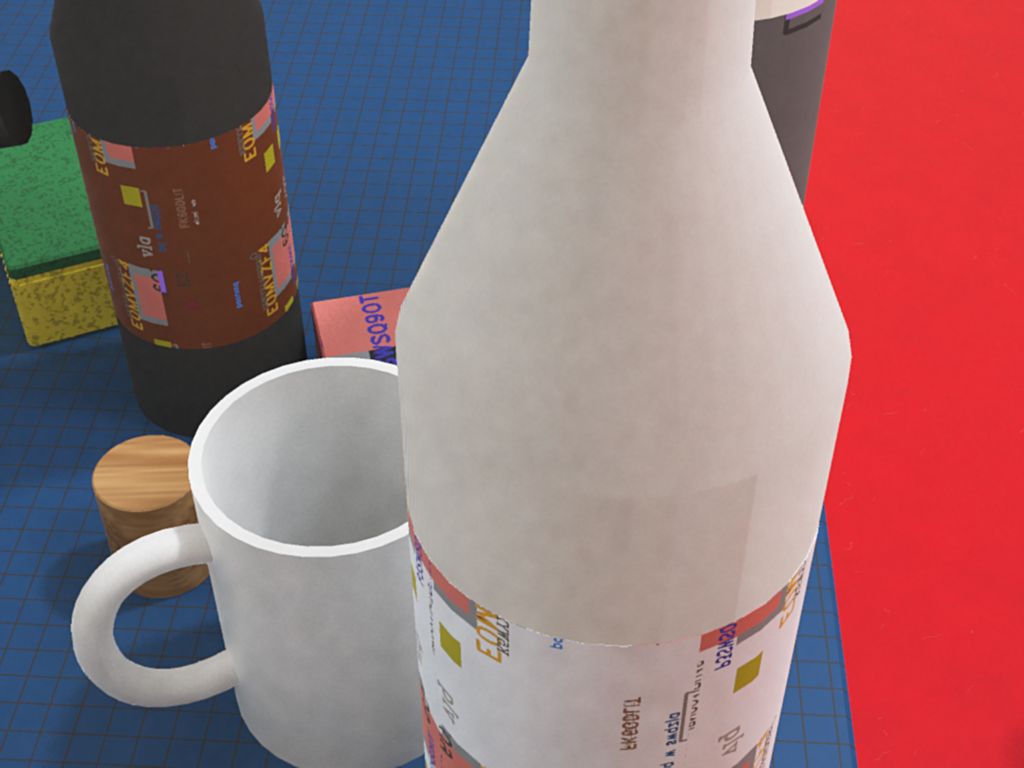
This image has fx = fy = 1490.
If I'm looking through this camera, how far away is the spot at column 814, row 511? Use a full sentence.
=> Seen from the camera, the spot at column 814, row 511 lies at a depth of 9.9 in.
Which is further off, the cylinder at column 148, row 502 or the mug at column 281, row 602? Use a full sentence.
=> Out of the cylinder at column 148, row 502 and the mug at column 281, row 602, the one further from the camera is the cylinder.
What depth does the camera see the spot at column 176, row 41 at? Use a full sentence.
=> Looking through the camera, the spot at column 176, row 41 is about 15.7 in away.
Tell me which of the spot at column 892, row 155 and the spot at column 629, row 30 sits nearer to the lens. Use a full sentence.
=> Of the spot at column 892, row 155 and the spot at column 629, row 30, the one in front from the camera's view is the spot at column 629, row 30.
